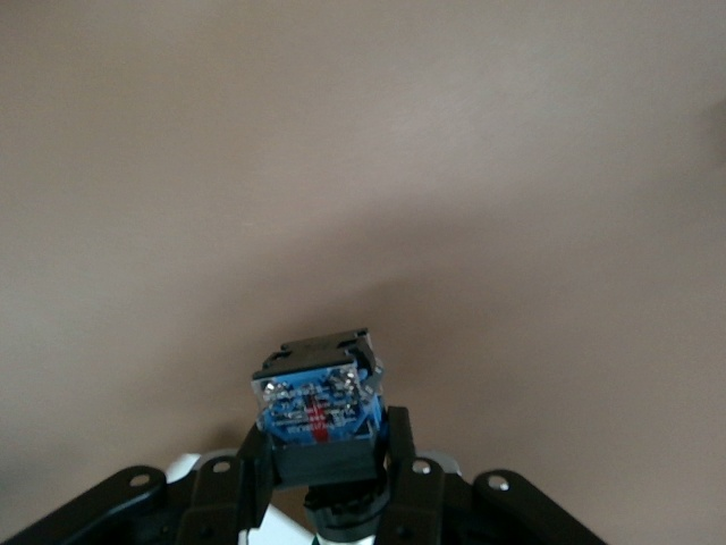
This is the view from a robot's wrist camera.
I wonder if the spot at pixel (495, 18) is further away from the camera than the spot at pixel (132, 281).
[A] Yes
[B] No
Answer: B
